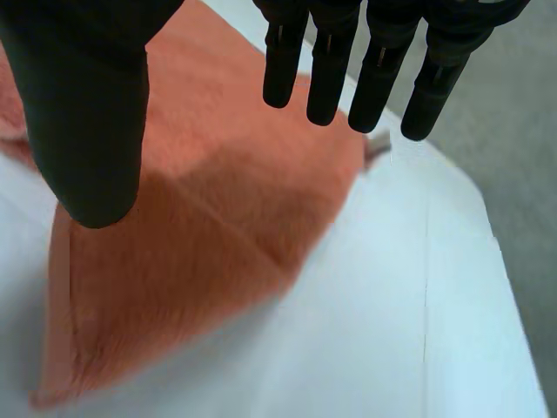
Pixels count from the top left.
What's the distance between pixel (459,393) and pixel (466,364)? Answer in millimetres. 32 millimeters
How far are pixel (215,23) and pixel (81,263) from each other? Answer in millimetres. 337 millimeters
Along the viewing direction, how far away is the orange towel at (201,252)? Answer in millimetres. 182 millimeters
